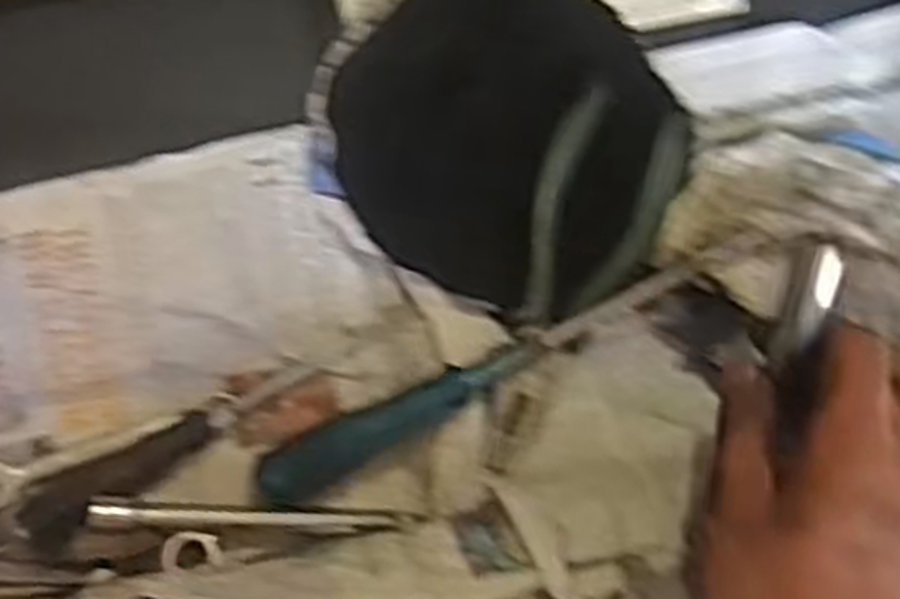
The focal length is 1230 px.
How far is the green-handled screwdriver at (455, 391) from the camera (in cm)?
57.0
